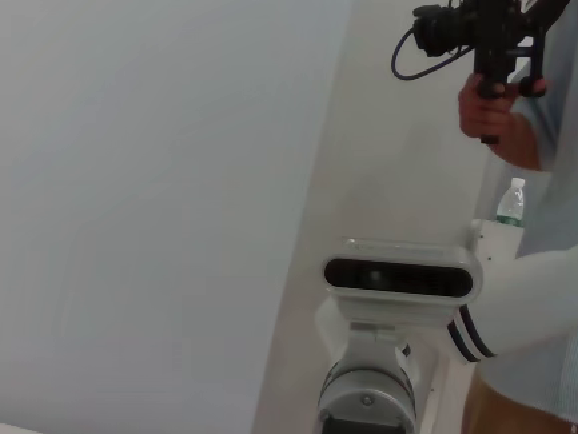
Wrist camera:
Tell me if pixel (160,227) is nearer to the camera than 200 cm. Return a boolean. true
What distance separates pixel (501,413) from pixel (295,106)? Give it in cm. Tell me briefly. Around 44.8 cm.
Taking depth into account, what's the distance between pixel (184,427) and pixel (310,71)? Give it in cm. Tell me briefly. Roughly 40.0 cm in a straight line.
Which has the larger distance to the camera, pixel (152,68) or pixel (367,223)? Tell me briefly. It's pixel (367,223).
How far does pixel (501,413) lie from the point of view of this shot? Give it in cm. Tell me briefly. It's roughly 98.9 cm from the lens.
